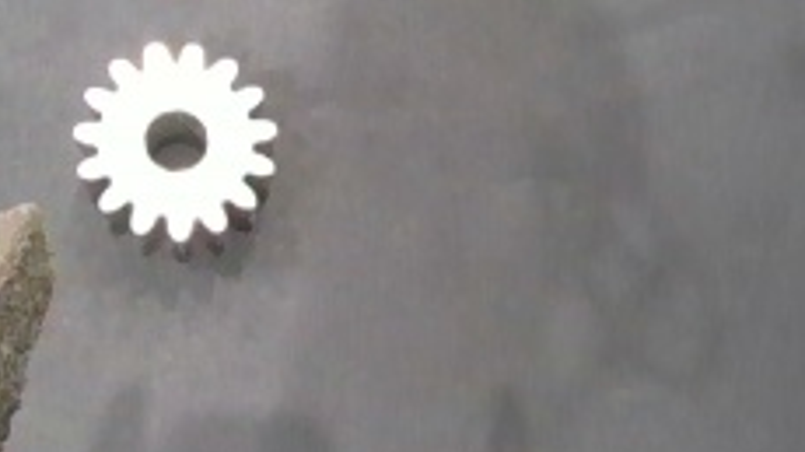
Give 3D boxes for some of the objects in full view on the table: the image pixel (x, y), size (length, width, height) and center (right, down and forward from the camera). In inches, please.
small white gear: [173, 145]; [1.9, 1.9, 1.3]; [-2.4, -0.7, 12.0] in

